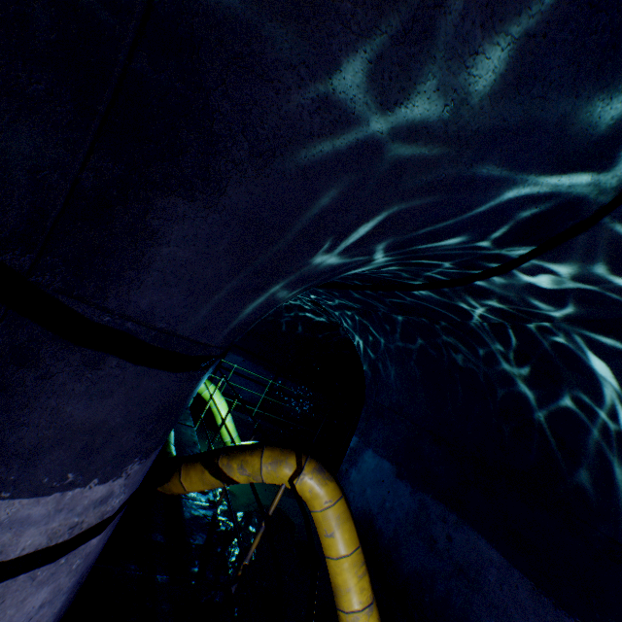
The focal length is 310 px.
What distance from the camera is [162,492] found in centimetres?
409

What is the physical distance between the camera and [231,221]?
4.65ft

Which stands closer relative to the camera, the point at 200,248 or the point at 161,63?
the point at 161,63

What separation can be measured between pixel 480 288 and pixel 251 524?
567 cm

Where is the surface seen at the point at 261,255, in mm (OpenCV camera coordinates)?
(-262, -299, 1662)

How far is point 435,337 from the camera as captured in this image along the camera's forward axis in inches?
201

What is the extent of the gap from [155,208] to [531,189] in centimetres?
180

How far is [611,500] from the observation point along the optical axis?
313cm

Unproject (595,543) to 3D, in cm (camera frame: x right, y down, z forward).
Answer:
(292, 239, 320)

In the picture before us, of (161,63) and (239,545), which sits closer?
(161,63)

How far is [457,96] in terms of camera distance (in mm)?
1148

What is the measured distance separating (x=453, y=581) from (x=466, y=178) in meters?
5.40

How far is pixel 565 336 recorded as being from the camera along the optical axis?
3.03m

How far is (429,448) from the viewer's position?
5.62 m

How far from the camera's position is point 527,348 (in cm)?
359

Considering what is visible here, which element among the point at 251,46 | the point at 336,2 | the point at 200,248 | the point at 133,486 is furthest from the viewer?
the point at 133,486

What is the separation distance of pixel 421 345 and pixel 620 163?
448cm

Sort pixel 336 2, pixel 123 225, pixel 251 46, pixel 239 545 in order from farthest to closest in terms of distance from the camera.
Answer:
1. pixel 239 545
2. pixel 123 225
3. pixel 251 46
4. pixel 336 2

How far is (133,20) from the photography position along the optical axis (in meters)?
0.93

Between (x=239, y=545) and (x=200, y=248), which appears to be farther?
(x=239, y=545)

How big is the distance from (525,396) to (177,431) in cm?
582

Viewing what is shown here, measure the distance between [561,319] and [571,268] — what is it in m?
0.91

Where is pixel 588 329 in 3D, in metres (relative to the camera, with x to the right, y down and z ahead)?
(2.45, 0.17, 2.74)
